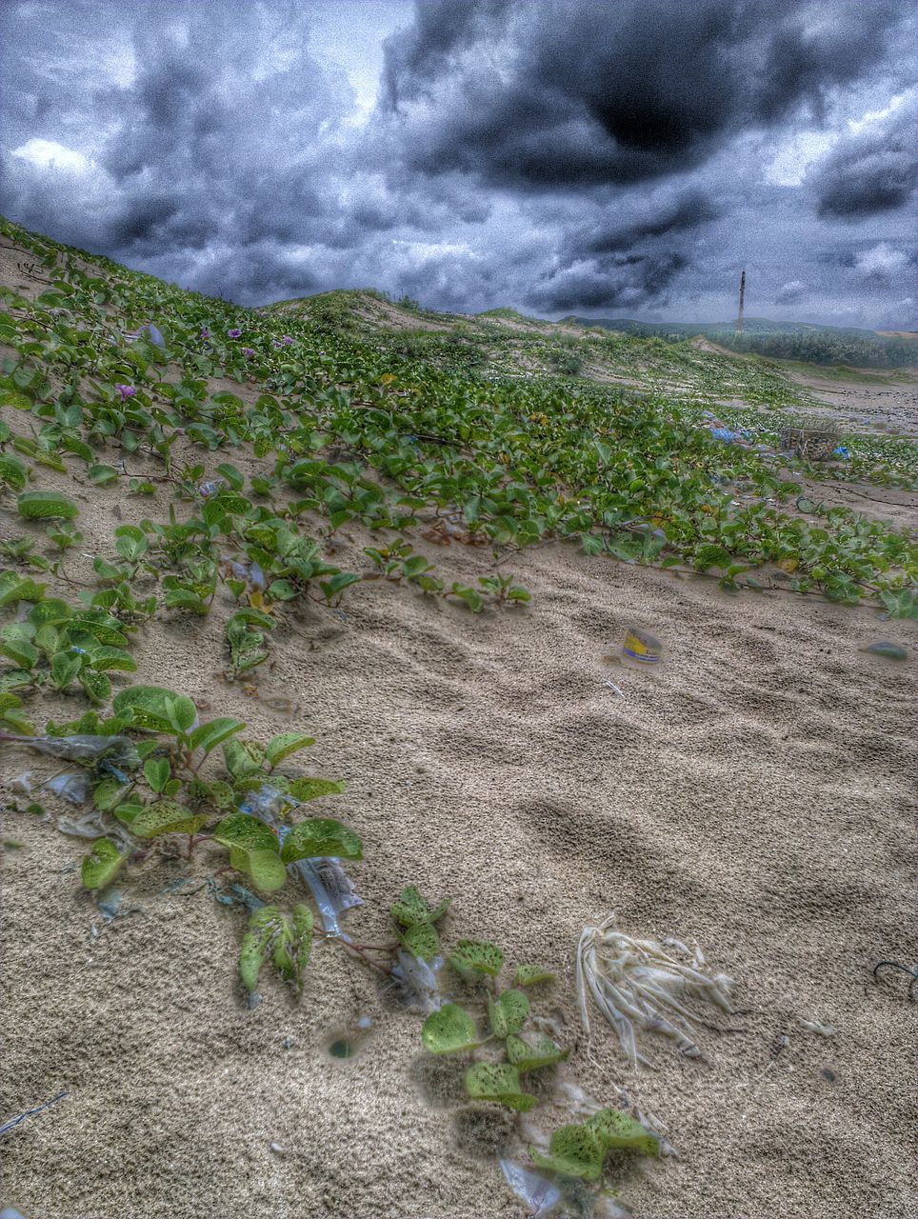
What's the physical length of the green leaf at (153, 709) (inches)? Leave out the unit.
3.4
What gripper opening do I need for the plastic debris at (642, 988) (inches)? Leave out the unit.
3.8
Find the distance between the plastic debris at (642, 988) and the camera. Give it in inches. Leave out the unit.
30.0
How far does the green leaf at (153, 709) sit from the plastic debris at (642, 988) (inches)? Leave out the unit.
22.2
